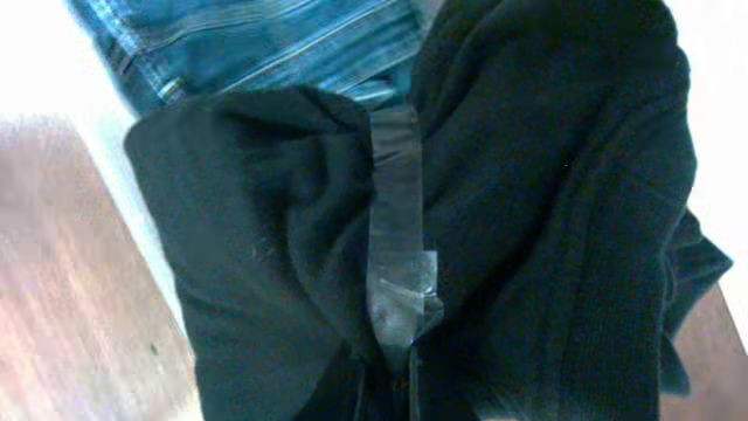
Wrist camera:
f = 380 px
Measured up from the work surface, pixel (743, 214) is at 0.047 m.
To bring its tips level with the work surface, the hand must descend 0.272 m.
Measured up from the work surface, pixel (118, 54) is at 0.104 m.
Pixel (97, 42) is 0.102 m above the work surface.
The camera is 0.366 m above the work surface.
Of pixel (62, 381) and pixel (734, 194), pixel (734, 194) is higher.
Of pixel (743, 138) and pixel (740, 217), pixel (743, 138) is higher.
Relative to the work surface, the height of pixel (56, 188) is 0.000 m.
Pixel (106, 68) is 0.099 m above the work surface.
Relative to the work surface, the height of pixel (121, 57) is 0.104 m.
